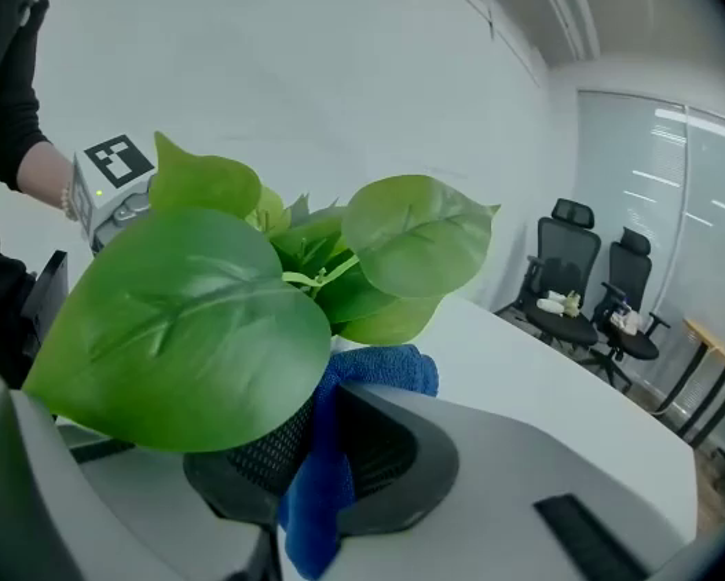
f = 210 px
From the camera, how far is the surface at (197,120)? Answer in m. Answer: 0.32 metres
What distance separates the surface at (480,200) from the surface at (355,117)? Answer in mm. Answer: 878 millimetres
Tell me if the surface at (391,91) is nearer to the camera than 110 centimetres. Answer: Yes
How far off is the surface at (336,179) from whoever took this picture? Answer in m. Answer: 0.59 metres
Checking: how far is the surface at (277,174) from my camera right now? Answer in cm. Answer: 49 centimetres
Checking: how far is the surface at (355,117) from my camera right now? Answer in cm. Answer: 53 centimetres
